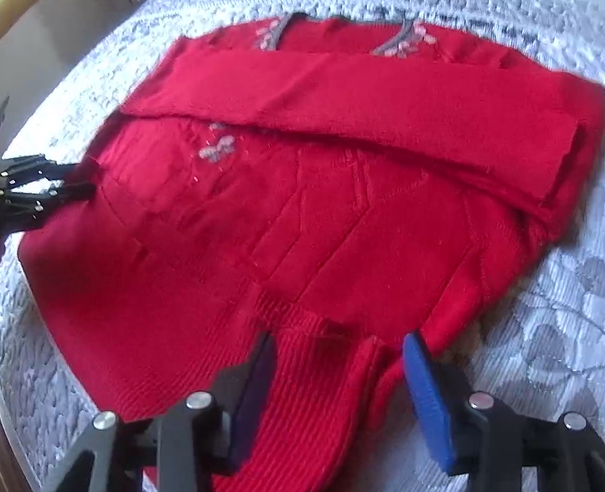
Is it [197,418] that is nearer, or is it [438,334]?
[197,418]

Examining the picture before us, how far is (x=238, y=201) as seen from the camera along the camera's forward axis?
0.215 metres

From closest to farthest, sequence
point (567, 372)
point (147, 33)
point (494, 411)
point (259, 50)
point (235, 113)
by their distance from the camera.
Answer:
point (494, 411) < point (567, 372) < point (235, 113) < point (259, 50) < point (147, 33)

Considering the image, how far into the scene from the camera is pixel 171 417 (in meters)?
0.070

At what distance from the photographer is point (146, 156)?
0.914 ft

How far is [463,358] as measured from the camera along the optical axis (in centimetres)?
12.8

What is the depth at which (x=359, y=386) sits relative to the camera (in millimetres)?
131

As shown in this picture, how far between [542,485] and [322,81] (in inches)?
10.82

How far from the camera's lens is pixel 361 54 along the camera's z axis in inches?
10.03

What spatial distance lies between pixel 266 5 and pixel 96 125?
0.296 m

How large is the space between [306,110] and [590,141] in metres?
0.198

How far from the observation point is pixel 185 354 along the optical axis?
167 mm

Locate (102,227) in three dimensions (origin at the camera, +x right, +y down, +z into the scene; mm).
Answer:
(-173, -18, 248)

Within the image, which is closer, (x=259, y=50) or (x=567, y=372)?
(x=567, y=372)

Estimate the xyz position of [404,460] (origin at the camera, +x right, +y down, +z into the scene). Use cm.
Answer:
(4.1, 9.2, 11.4)

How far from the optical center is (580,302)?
116 mm

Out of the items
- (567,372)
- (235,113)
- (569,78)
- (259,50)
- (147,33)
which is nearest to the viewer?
(567,372)

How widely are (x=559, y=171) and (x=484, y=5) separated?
0.276 meters

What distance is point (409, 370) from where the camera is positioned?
0.106m

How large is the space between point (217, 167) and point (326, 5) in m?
0.287

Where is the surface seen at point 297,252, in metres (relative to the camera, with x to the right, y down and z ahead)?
(-0.003, 0.004, 0.180)

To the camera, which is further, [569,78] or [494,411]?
[569,78]

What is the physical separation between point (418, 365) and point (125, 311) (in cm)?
18.5
